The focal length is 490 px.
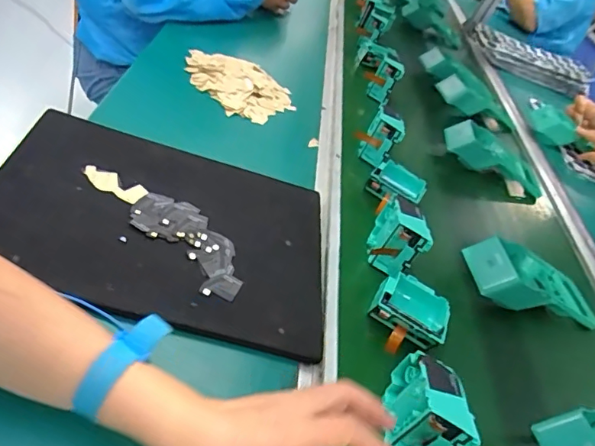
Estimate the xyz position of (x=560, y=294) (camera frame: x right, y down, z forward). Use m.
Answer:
(0.334, 0.091, 0.654)

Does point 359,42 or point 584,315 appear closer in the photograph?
point 584,315

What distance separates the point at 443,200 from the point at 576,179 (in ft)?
1.389

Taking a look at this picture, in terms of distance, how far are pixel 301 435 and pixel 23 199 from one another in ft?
1.110

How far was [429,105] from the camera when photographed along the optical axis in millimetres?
1050

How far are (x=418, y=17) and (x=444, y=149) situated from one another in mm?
732

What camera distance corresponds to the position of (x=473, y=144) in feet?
2.762

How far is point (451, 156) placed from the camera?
2.874 ft

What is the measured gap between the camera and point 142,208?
0.497 m

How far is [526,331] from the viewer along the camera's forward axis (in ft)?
2.004

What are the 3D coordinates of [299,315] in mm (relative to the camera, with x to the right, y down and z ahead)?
(2, 89, 473)

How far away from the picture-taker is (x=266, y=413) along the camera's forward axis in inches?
12.02

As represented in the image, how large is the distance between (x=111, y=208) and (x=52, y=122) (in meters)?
0.145

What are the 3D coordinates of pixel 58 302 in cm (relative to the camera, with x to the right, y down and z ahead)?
(-16.4, 5.5, 32.4)

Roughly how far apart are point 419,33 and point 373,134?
88.3cm

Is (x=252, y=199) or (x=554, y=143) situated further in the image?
(x=554, y=143)

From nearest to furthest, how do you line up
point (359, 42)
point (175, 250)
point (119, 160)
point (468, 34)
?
point (175, 250)
point (119, 160)
point (359, 42)
point (468, 34)

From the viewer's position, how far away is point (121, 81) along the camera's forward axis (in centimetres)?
106.0

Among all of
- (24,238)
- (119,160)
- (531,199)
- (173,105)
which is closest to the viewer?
(24,238)

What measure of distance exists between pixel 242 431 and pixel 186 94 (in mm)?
841

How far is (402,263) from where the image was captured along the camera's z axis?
57.5cm

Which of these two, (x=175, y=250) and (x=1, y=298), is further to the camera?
(x=175, y=250)

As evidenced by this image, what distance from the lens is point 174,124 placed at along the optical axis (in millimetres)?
1070
